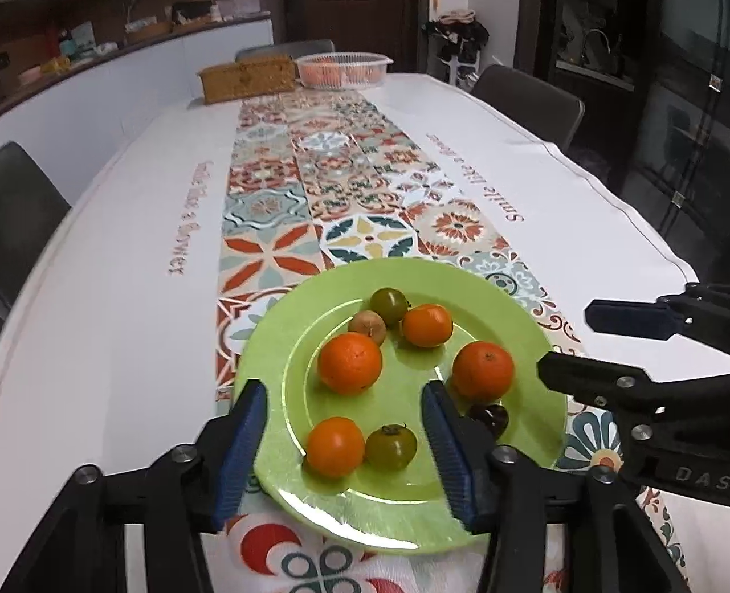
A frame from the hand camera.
| lens-to-point (562, 85) distance | 154.4 cm |
| camera range to point (359, 242) | 33.9 cm |
| camera depth of point (79, 213) | 40.8 cm |
| point (247, 344) range from camera | 22.6 cm |
| camera-to-point (422, 299) distance | 27.3 cm |
| point (185, 183)/point (206, 233) closer to camera | point (206, 233) |
| distance from point (562, 85) to point (422, 299) | 210.2 cm |
